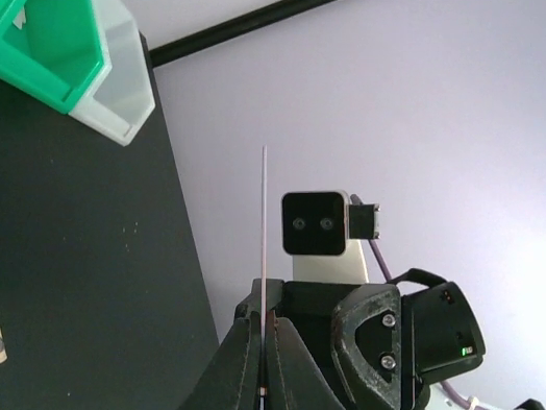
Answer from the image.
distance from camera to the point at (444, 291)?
Depth: 30.5 centimeters.
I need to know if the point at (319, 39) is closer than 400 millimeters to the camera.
no
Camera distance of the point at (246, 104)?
The camera is 86.4 centimeters from the point at (246, 104).
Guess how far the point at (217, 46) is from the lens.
The camera is 89.9 centimeters from the point at (217, 46).
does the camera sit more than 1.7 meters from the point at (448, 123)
no
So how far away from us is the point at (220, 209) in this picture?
Roughly 83.6 centimeters.
